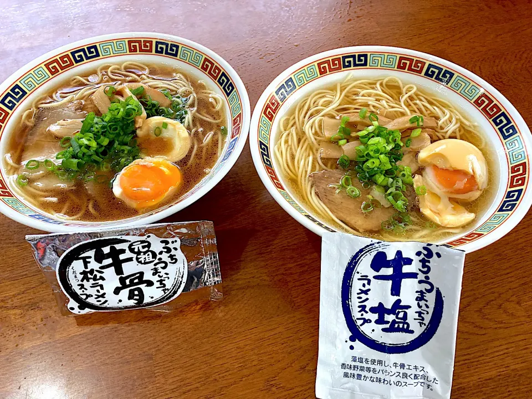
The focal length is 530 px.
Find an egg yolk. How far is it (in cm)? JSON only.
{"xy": [149, 180], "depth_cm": 39.2}
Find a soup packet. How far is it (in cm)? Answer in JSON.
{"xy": [131, 267], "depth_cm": 35.6}
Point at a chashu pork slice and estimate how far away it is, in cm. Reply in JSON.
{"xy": [348, 203], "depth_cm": 40.0}
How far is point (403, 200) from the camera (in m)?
0.40
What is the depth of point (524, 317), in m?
0.36
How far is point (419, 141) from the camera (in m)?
0.42
